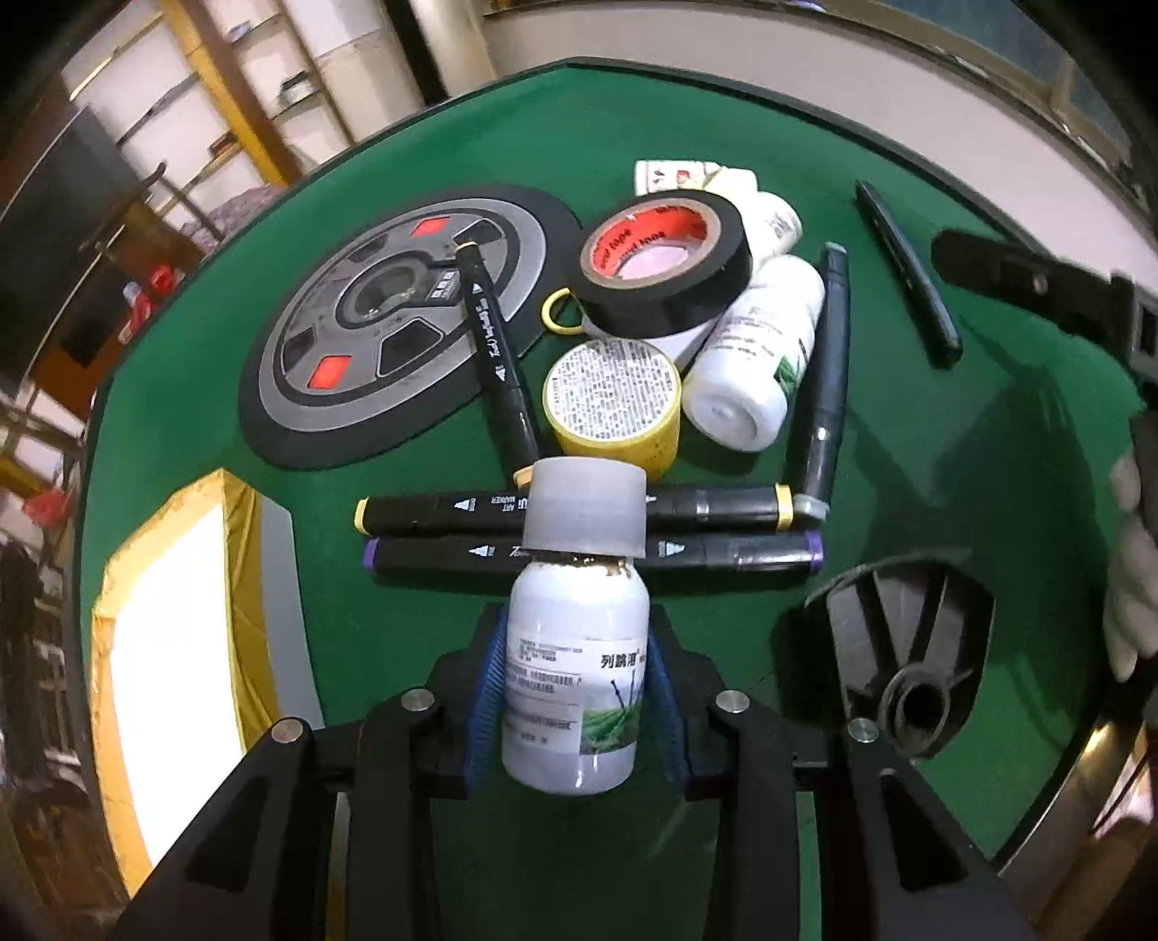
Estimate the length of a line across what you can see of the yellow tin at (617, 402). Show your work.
Real size ≈ 4.0 cm
Endpoints: (545, 380), (679, 421)
Size in pixels = √((679 - 545)² + (421 - 380)²) = 140 px
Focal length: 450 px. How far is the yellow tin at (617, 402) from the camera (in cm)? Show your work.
Depth = focal length × real size / size in pixels = 450 × 4.0 / 140 = 12.9 cm
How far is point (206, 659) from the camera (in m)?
0.099
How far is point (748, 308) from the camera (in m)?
0.124
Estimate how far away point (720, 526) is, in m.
0.119
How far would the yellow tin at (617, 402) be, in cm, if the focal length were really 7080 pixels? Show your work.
Depth = focal length × real size / size in pixels = 7080 × 4.0 / 140 = 202.3 cm
